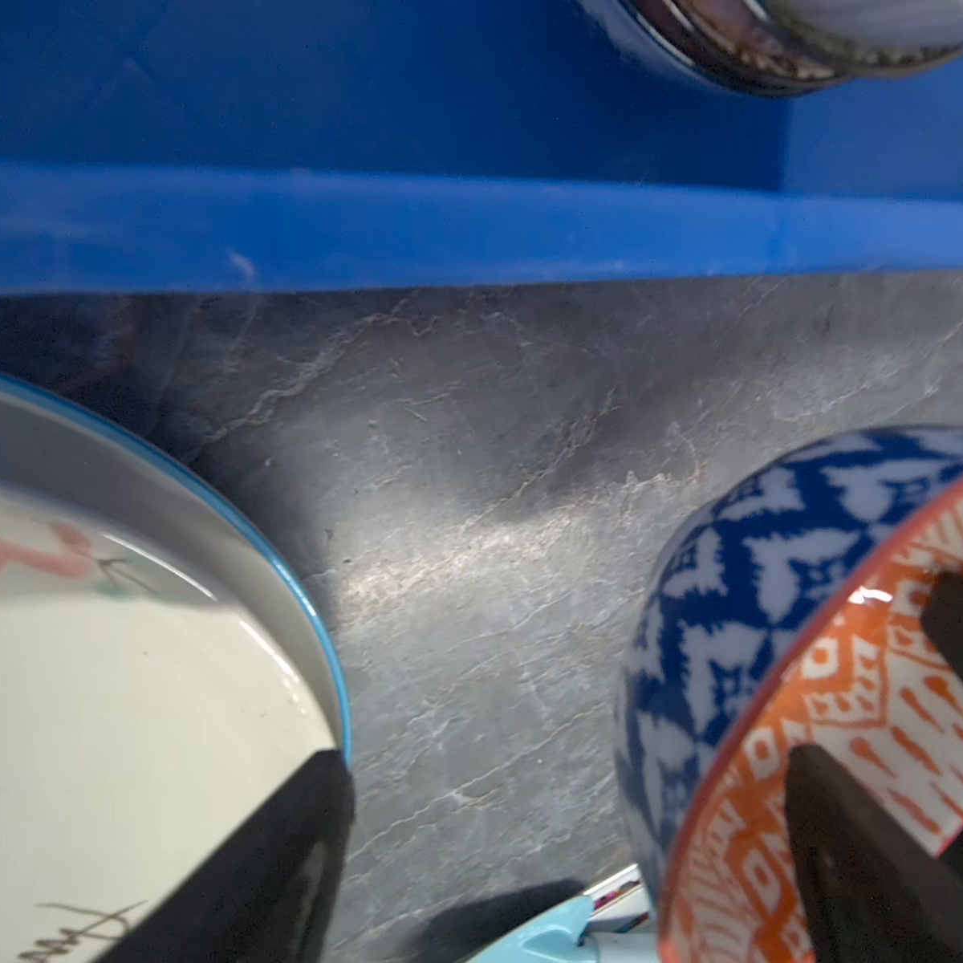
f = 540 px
- Along the gripper's forward direction, how far do the fingertips have left to the blue plastic bin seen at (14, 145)?
- About 7.2 cm along the axis.
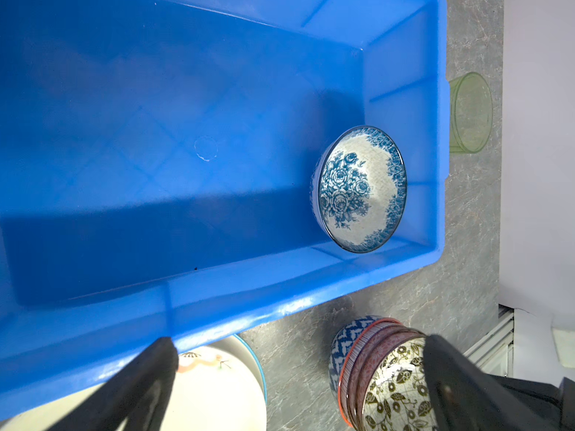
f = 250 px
- Along the gripper's forward direction, how far do the fingertips have left to the leaf-patterned bowl seen at (359, 180)?
- About 21.4 cm along the axis.
